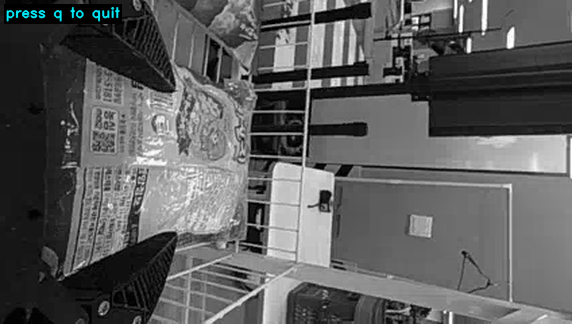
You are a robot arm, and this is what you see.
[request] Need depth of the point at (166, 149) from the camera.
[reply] 20.3 cm
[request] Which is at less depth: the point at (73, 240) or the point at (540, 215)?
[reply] the point at (73, 240)
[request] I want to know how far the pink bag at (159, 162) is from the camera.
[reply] 19.9 cm
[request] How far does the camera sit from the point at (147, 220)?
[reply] 19.7 cm
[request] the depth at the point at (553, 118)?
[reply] 101.4 cm
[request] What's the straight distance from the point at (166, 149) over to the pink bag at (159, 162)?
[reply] 1.0 cm
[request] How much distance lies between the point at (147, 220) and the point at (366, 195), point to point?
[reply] 180.5 cm
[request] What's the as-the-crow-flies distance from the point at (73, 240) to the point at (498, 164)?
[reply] 195.6 cm
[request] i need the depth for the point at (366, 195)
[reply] 189.5 cm
